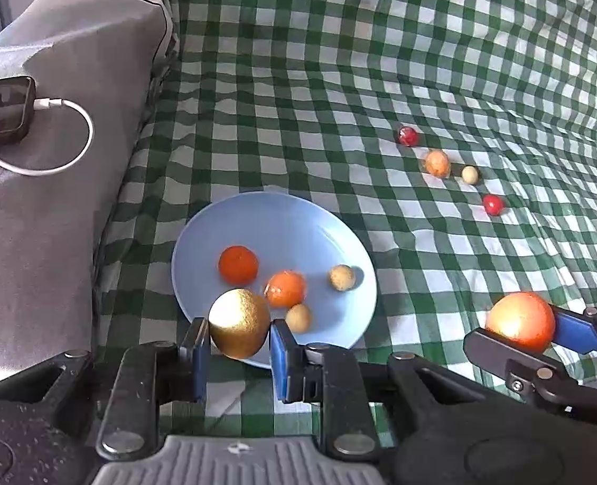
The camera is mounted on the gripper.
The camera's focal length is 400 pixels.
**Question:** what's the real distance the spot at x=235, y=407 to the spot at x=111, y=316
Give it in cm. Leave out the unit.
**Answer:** 13.5

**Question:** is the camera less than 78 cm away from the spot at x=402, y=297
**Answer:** Yes

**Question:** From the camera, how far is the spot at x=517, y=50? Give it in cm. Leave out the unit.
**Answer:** 67.6

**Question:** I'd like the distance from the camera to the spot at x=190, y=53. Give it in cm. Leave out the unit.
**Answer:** 60.8

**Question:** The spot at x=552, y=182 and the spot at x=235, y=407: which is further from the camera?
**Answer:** spot at x=552, y=182

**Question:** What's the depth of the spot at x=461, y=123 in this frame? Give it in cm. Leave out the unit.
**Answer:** 67.0

